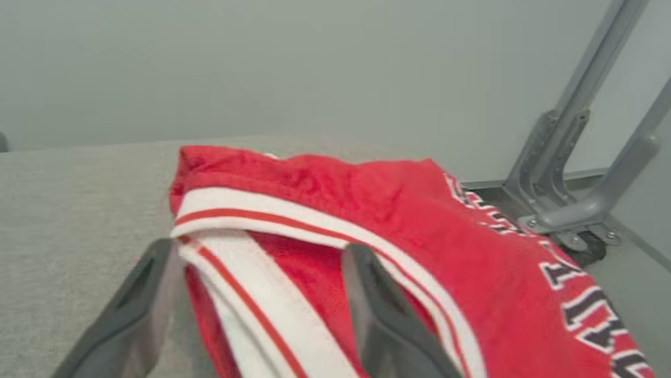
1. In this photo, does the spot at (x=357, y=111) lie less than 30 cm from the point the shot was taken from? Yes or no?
No
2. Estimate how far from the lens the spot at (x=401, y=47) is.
69.0 cm, roughly.
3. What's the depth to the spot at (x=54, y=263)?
20.5 cm or so.
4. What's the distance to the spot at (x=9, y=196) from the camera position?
Estimated at 24.9 cm.
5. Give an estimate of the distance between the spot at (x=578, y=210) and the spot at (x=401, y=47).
About 46.7 cm apart.
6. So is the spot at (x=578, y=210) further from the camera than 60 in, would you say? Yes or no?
No
